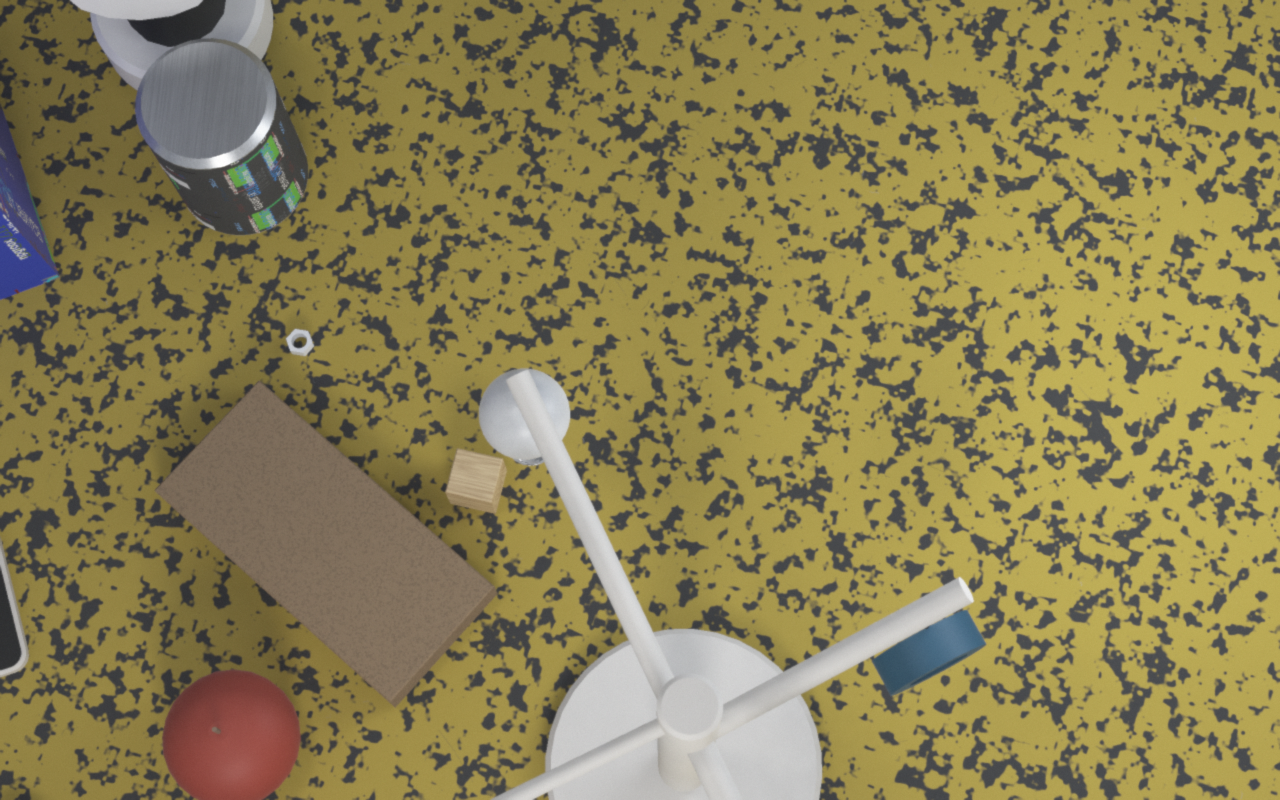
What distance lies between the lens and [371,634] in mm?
1085

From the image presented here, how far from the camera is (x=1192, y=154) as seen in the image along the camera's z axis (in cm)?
117.7

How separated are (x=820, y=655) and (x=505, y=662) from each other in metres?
0.240

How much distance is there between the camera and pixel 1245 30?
47.11 inches

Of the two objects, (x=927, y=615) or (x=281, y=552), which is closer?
(x=927, y=615)

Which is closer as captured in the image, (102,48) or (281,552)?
(281,552)

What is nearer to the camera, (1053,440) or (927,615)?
(927,615)

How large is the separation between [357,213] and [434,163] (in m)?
0.053

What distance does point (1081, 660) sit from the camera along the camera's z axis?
43.38 inches

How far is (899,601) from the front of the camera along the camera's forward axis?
1.111 metres

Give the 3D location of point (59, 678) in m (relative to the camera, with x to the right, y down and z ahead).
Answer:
(-0.312, 0.150, 1.106)

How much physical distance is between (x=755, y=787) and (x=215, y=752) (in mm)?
277

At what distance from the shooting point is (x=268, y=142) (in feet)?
3.549

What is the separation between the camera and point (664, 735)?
846mm

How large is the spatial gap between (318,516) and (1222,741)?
0.496 metres

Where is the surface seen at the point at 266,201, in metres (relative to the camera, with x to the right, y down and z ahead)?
(-0.206, -0.109, 1.132)

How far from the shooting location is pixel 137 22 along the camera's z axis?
3.744ft
